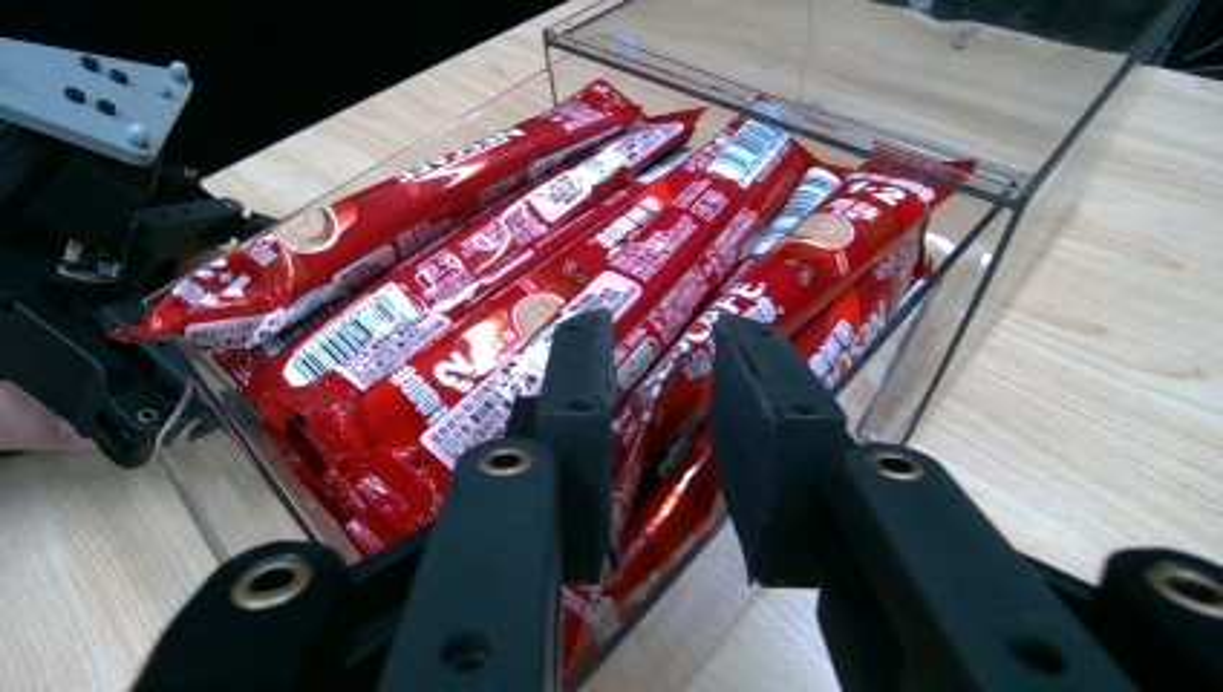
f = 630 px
If this photo were rotated a quarter turn anticlockwise, which part would the box at <892, 82> end up in, top or bottom?
Top.
Starting at the middle of the photo, does the path to the box at <892, 82> head away from or towards the left border?
Away from.
